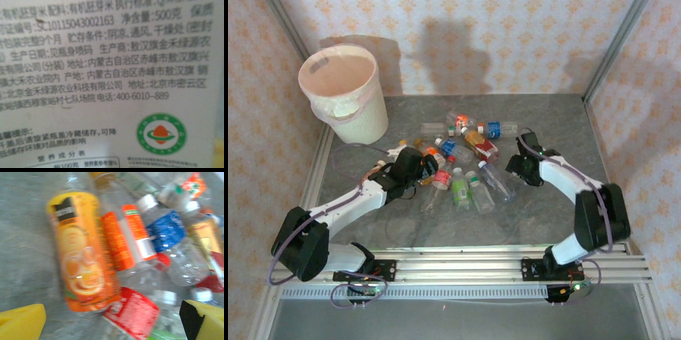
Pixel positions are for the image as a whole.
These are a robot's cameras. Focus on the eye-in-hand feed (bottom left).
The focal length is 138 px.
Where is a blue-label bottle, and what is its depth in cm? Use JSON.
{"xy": [164, 229], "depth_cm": 20.3}
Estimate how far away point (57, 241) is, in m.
0.151
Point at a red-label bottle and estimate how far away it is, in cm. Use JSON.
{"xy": [134, 315], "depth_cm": 15.4}
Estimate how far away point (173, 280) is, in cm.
23.6
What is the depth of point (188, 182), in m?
0.267
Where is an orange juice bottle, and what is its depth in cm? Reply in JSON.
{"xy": [82, 270], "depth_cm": 13.6}
